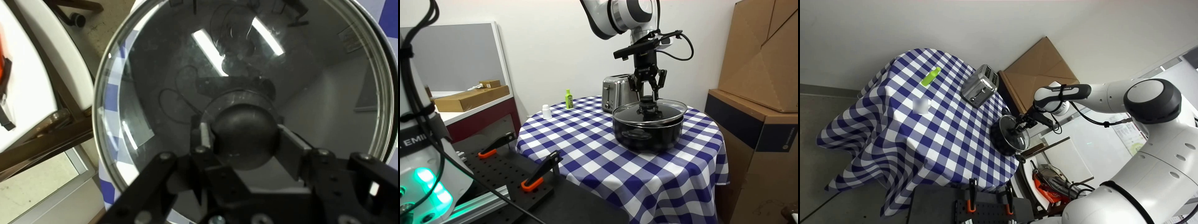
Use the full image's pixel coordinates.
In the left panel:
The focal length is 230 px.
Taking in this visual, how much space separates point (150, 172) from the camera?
4.15 inches

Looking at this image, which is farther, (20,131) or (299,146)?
(20,131)

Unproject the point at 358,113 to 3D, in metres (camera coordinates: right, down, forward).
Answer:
(0.133, 0.001, 0.190)

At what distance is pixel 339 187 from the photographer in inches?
3.56

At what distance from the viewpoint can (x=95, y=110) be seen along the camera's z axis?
204 millimetres

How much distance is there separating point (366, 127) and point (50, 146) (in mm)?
656

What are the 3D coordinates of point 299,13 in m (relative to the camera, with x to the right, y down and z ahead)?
(0.080, -0.079, 0.182)

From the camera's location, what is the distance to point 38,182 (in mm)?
1314

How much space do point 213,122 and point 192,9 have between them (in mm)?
98

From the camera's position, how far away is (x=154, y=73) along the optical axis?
20.1cm

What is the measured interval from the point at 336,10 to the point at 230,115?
0.123 m

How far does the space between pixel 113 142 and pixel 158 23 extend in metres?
0.112

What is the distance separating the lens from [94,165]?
1.227m

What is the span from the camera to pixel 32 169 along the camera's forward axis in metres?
1.300

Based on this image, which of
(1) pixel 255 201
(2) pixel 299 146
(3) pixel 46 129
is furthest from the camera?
(3) pixel 46 129

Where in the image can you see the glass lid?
(242, 62)

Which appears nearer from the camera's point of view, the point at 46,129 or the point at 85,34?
the point at 46,129

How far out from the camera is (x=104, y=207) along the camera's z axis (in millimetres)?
1102
